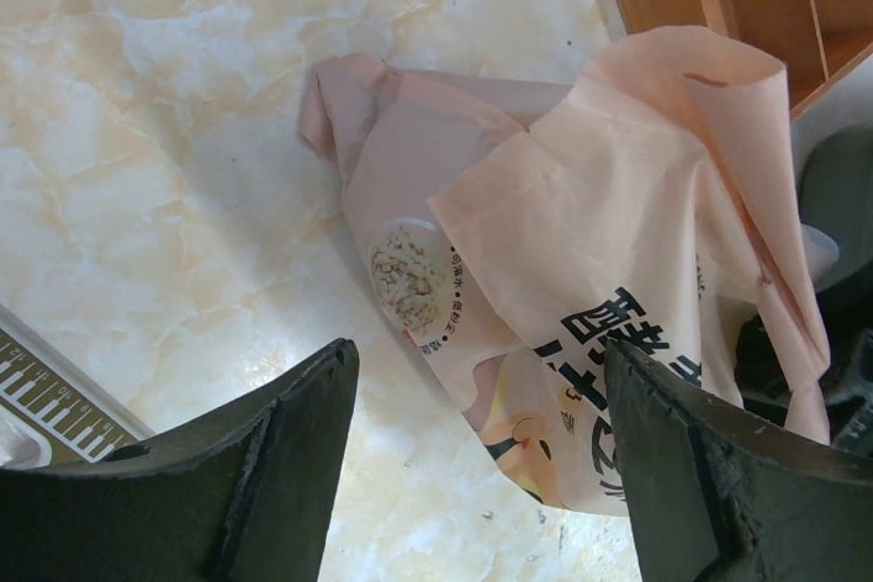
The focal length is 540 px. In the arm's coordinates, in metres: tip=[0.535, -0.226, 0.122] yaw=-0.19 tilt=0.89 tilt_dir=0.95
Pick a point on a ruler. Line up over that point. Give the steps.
Ruler: at (4, 363)
Spot straight below the gripper: (436, 336)
Error right in the image ≈ -0.128 m
Error up in the image ≈ -0.008 m
Image right, in the arm's axes = (cos(yaw), sin(yaw)) = (cos(-0.19), sin(-0.19)) = (0.982, -0.189)
Image up, in the arm's axes = (-sin(yaw), cos(yaw)) = (0.189, 0.982)
Move = error right × image right + error up × image up = -0.128 × (0.982, -0.189) + (-0.008) × (0.189, 0.982) = (-0.127, 0.016) m
Target = tip + move = (0.535, -0.226) + (-0.127, 0.016) = (0.408, -0.210) m
Length of the move = √((-0.127)² + 0.016²) = 0.128 m
Lined up to begin with (within 0.02 m)? 0.128 ≥ 0.02, so no
